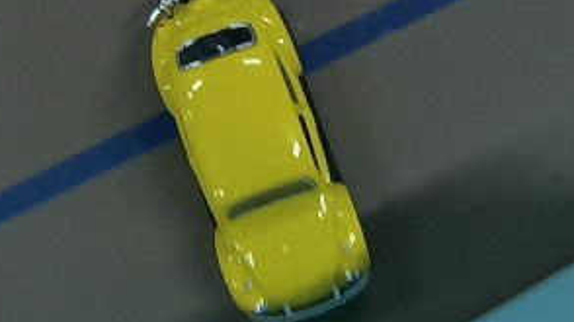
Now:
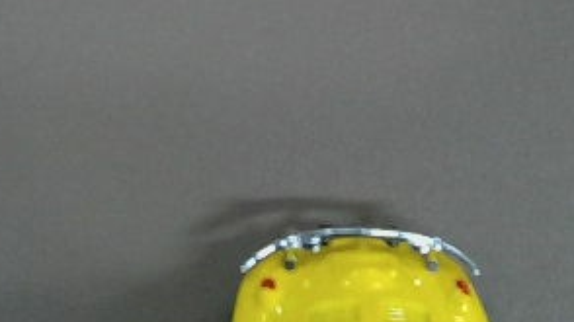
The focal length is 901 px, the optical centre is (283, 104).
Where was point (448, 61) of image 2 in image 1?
out of view
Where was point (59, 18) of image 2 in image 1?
out of view
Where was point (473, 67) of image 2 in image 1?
out of view
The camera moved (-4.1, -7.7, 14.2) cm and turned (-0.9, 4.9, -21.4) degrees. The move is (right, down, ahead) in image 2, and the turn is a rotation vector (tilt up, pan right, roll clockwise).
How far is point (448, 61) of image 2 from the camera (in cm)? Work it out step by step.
Same point in image 1: out of view, so can't triangulate
Depth ≈ 17.2 cm
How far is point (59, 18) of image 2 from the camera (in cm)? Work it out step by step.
Same point in image 1: out of view, so can't triangulate
Depth ≈ 17.0 cm
